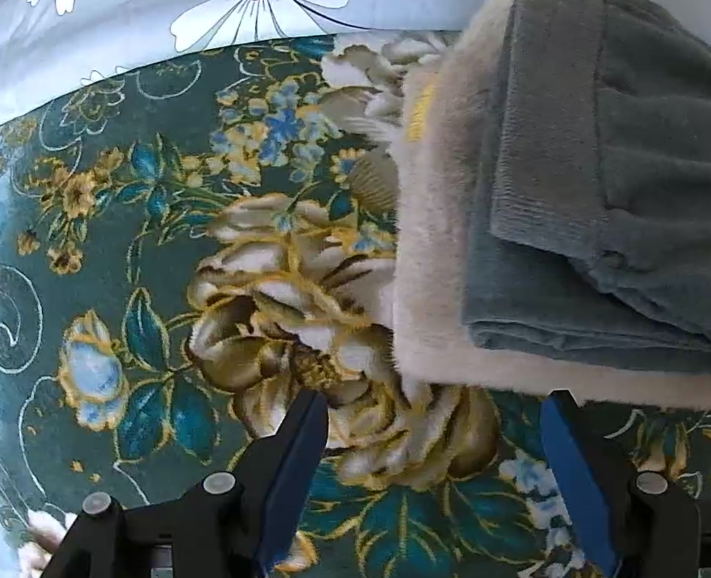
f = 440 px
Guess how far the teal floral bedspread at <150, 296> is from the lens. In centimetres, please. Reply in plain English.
Along the camera's viewing axis, the teal floral bedspread at <150, 296> is 31.1 cm out.
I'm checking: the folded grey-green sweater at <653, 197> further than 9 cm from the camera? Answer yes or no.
Yes
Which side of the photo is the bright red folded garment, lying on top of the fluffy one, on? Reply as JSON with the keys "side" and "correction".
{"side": "right", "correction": "The folded garment on top is dark grey, not bright red."}
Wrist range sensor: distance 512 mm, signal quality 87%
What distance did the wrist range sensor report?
The wrist range sensor reported 512 mm.
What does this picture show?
A gripper with two dark fingers is over a dark green floral cover, where a grey folded garment lies on top of a fluffy beige one at the right.
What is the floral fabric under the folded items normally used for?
It looks like a bed cover, normally used to cover a bed and keep people warm.
